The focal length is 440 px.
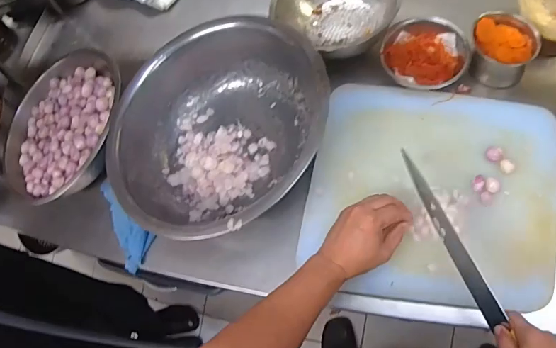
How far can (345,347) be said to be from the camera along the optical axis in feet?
4.350

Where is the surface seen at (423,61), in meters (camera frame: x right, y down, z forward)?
(0.241, -0.197, 0.704)

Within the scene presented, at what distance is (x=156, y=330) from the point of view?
5.091 ft

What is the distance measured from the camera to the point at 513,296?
1.757 ft

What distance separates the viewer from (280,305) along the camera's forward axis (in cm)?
49.4

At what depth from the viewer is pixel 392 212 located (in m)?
0.559

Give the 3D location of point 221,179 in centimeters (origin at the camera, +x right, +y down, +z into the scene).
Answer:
(-9.7, 0.8, 74.0)

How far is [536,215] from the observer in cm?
56.0

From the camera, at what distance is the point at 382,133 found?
0.673 metres

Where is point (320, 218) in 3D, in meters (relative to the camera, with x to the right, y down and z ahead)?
(0.064, 0.067, 0.657)

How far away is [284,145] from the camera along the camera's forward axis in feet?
2.459

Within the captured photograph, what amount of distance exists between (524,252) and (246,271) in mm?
445

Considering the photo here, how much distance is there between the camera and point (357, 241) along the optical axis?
537 mm
